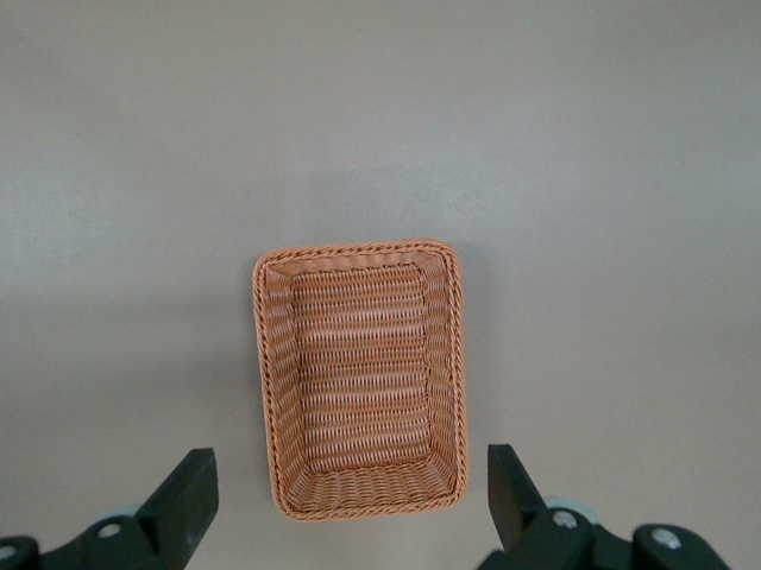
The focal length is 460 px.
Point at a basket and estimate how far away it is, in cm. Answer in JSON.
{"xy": [360, 320], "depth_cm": 60.3}
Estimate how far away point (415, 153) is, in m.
0.59
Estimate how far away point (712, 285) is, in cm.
62.1
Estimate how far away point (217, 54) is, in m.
0.57
